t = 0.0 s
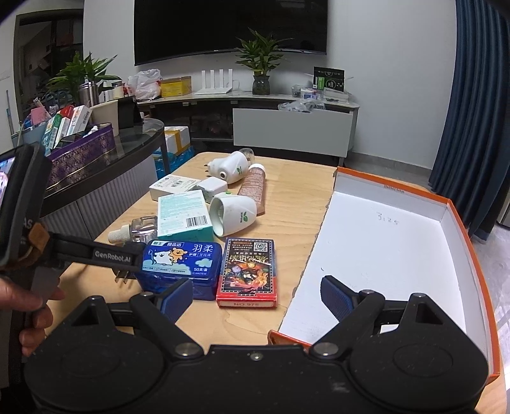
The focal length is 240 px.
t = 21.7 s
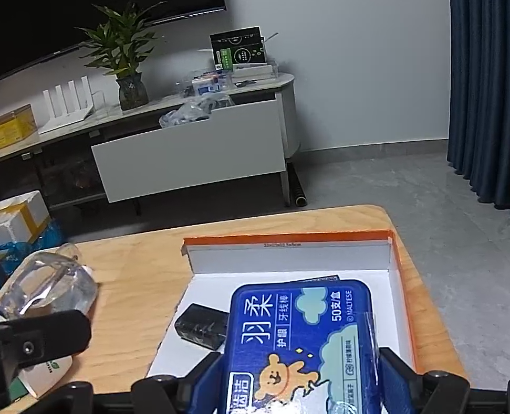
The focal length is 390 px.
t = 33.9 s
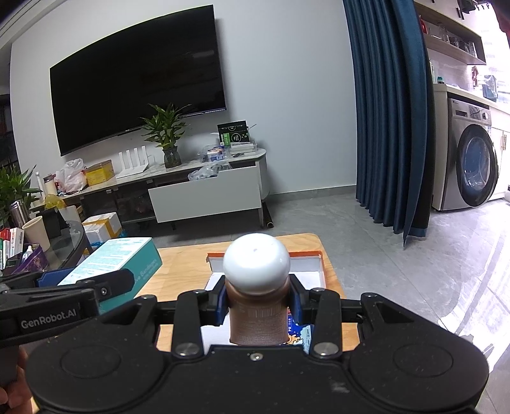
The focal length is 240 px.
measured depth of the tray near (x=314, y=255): 17 inches
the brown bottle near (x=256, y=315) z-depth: 4 inches
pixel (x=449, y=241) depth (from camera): 41 inches
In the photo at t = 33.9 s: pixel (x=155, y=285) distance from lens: 19 inches
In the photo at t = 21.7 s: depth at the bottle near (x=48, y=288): 6 inches
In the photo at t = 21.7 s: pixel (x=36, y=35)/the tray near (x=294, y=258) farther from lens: pixel (x=36, y=35)
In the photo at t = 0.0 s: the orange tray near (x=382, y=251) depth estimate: 11 inches
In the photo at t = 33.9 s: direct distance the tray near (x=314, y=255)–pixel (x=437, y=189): 59 inches
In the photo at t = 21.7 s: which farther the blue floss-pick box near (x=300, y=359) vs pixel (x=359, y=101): pixel (x=359, y=101)
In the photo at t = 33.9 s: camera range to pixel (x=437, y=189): 52 inches
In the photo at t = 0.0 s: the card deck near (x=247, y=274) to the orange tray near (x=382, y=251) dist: 7 inches
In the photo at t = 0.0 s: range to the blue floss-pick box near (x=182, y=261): 9 inches
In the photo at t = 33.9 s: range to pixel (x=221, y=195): 49 inches
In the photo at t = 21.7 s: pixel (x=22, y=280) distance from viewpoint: 6 inches
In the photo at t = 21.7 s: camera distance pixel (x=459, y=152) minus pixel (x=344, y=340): 52 inches
